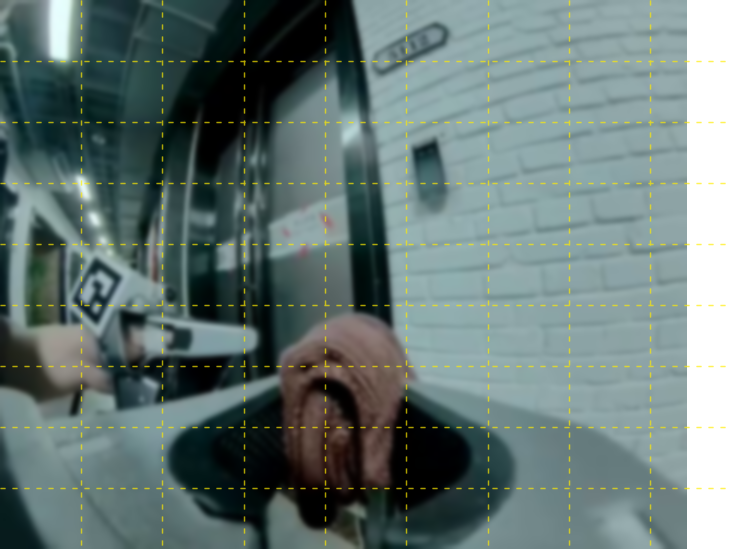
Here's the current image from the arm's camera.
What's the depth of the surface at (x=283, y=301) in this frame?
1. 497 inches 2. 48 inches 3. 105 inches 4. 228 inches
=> 2
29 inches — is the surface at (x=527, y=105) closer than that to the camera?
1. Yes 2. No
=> 1
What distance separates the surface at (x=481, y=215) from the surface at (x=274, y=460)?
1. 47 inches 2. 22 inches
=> 2
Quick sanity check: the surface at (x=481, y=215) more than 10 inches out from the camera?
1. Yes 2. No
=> 1
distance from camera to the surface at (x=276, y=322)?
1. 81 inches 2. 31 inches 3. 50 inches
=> 3
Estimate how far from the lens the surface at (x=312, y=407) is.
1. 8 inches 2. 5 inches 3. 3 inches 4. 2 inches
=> 3
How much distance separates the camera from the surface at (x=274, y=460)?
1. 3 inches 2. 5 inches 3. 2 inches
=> 1
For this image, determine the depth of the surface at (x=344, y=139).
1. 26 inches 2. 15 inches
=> 1
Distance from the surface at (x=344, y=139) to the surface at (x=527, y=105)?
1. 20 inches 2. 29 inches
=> 1
